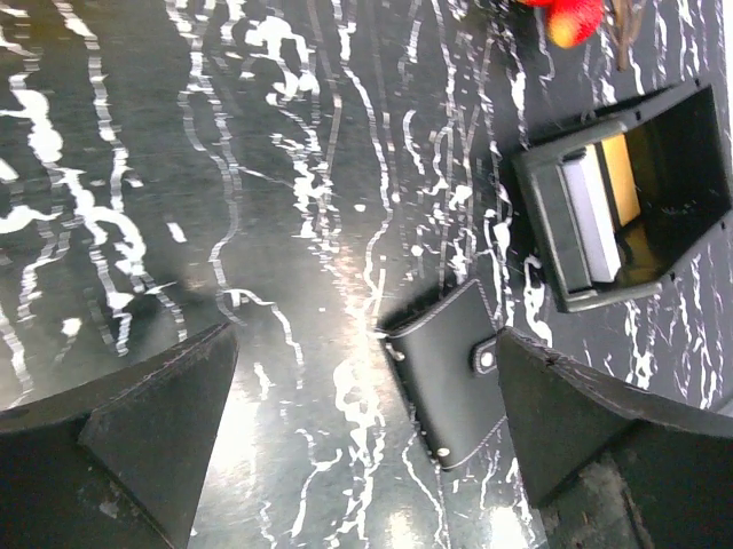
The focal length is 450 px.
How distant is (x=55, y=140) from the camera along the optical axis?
18.4 cm

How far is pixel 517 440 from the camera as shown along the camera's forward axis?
12.8cm

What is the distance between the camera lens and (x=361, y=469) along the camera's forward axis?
26.6 centimetres

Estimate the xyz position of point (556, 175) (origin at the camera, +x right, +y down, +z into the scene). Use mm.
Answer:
(122, -67, 289)

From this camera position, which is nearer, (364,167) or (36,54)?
(36,54)

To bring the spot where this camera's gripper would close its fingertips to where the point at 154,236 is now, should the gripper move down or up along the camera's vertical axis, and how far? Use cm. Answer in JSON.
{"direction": "up", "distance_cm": 3.9}

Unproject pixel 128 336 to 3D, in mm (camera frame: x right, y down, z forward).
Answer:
(-107, 26, 199)

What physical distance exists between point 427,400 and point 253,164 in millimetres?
171

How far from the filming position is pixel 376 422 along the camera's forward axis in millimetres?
271

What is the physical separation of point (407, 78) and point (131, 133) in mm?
164

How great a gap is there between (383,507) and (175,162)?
23.0 cm

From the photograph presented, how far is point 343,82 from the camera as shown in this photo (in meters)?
0.25

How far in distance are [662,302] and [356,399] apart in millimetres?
367

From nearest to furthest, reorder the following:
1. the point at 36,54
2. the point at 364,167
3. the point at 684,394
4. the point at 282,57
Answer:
the point at 36,54, the point at 282,57, the point at 364,167, the point at 684,394

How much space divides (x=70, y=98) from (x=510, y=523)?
0.38 metres

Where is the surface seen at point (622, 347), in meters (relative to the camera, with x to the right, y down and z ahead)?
(0.239, 0.064, 0.416)

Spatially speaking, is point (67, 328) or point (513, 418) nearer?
point (513, 418)

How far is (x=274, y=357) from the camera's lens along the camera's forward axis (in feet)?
0.77

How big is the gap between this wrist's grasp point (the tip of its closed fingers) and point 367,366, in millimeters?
122

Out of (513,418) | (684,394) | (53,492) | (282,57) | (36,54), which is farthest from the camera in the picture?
(684,394)

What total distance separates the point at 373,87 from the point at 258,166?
0.09m

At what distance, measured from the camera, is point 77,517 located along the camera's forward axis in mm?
71

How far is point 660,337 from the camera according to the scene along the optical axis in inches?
17.91

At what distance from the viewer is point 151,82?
0.20 meters

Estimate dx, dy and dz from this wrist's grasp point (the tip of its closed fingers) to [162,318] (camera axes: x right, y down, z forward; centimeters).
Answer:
(-9.4, -0.1, 5.7)

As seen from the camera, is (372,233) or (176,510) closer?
(176,510)

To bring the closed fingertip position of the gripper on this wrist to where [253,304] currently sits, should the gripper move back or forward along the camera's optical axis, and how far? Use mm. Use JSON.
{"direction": "forward", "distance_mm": 80}
